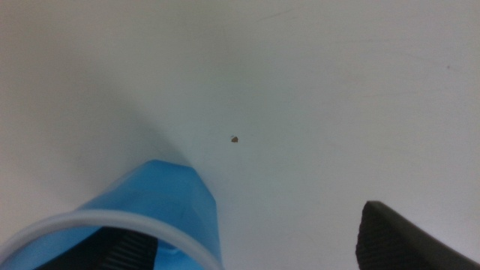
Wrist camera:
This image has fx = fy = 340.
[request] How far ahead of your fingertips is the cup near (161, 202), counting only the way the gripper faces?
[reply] 2.5 cm
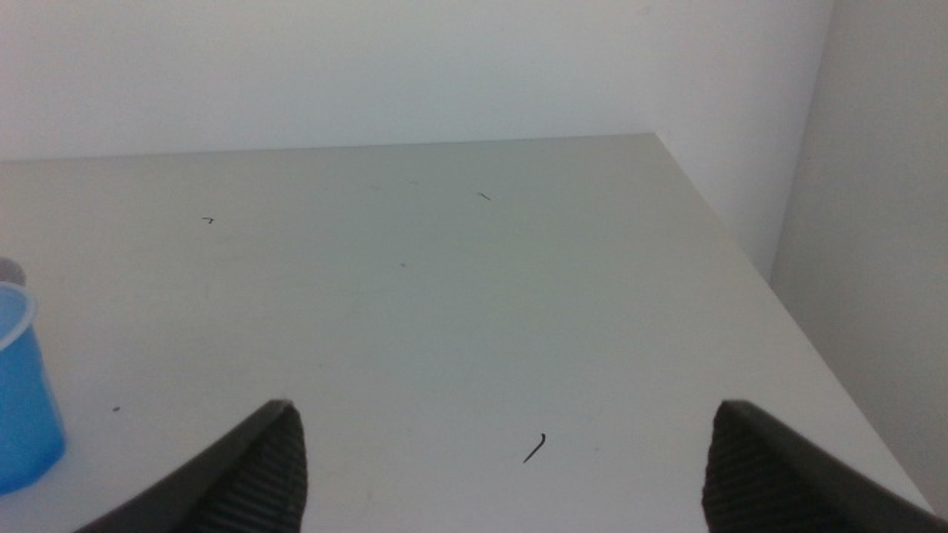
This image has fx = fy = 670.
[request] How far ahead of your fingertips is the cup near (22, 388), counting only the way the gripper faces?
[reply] 15.0 cm
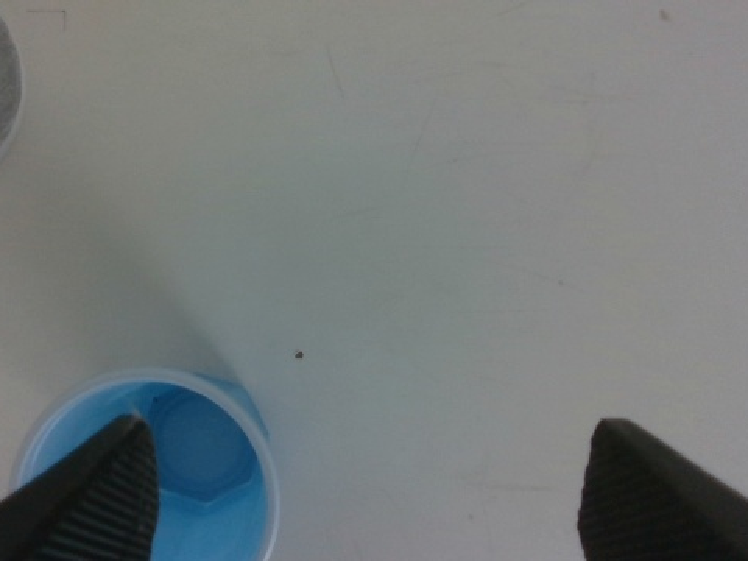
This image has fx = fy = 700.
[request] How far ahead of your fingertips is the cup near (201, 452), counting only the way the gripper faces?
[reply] 12.5 cm
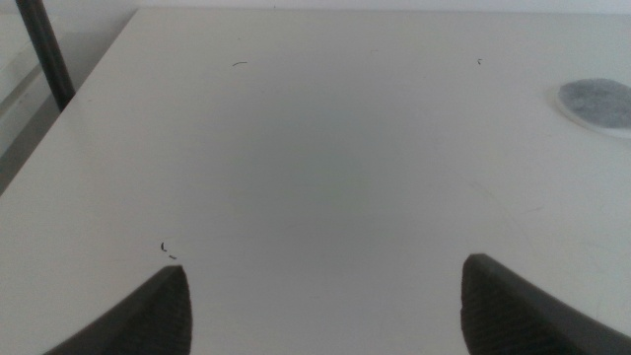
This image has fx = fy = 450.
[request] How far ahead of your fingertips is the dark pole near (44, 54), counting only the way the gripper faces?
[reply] 29.4 cm
